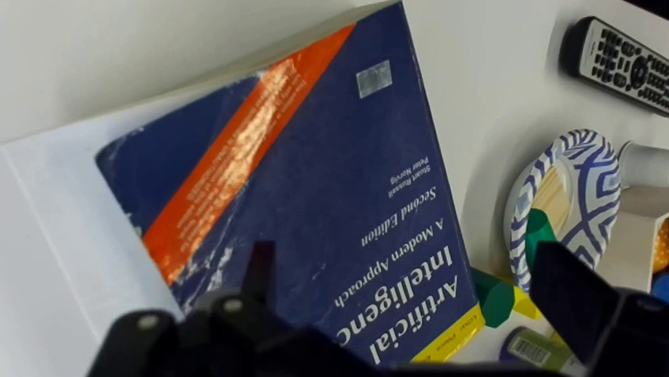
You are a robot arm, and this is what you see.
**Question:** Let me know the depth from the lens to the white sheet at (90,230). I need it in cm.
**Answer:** approx. 18.3 cm

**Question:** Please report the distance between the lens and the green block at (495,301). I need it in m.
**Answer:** approx. 0.370 m

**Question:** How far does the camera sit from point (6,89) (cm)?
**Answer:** approx. 20.5 cm

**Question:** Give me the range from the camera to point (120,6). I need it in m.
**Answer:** approx. 0.225 m

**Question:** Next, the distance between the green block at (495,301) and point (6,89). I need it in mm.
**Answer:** approx. 341 mm

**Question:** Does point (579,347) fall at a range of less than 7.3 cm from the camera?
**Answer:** no

